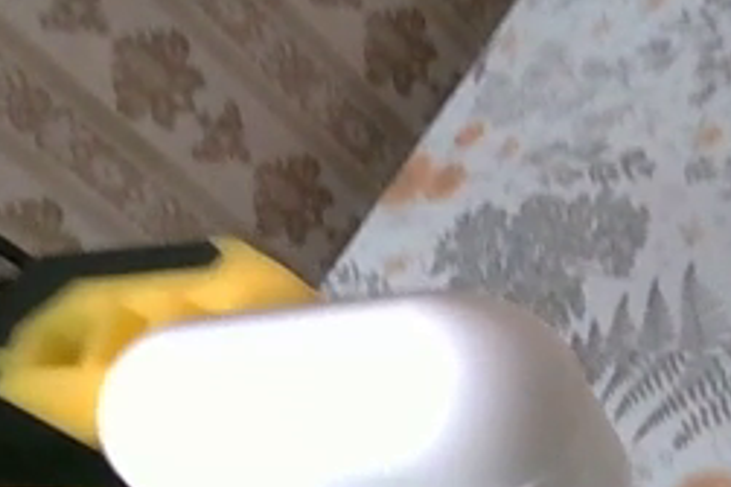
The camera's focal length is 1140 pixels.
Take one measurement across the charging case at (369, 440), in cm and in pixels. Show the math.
Actual size ≈ 6.0 cm
Opposite edges: (100, 440), (618, 440)
Size in the image = 618 − 100 = 518 px
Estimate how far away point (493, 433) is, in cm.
11.5
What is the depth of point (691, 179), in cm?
61.0
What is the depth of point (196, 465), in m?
0.129
